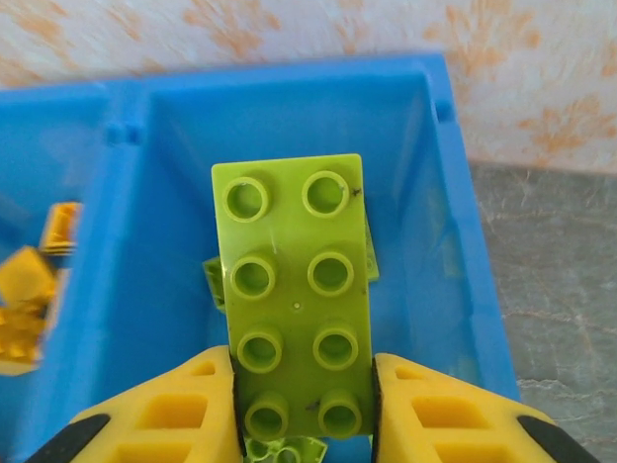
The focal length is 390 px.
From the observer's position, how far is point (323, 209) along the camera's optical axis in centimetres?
8.1

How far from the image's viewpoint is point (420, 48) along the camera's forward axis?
0.718 feet

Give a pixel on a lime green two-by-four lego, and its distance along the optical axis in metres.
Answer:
(293, 290), 0.083 metres

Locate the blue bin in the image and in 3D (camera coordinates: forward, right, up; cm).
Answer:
[288, 92], at (18.9, -1.0, 6.8)

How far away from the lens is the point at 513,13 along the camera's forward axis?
19.0 centimetres

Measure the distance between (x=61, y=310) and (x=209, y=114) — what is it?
113 millimetres

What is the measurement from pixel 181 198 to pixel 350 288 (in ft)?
0.521

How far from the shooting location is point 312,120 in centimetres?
20.5

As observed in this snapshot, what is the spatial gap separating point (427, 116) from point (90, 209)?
15.5cm

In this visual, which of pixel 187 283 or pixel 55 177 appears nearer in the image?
pixel 187 283

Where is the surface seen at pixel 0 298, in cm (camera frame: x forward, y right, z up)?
(26.2, -20.9, -4.5)

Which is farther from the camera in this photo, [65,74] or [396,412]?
[65,74]

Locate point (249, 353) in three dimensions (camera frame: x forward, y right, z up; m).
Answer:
(0.084, -0.013, -0.027)

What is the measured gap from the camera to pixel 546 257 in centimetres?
25.1

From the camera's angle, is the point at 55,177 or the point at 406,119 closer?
the point at 406,119

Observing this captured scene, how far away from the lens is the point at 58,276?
0.261 metres

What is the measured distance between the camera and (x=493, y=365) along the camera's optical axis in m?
0.125

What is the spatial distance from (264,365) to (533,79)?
0.754 ft

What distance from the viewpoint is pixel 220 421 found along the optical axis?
6.2 cm
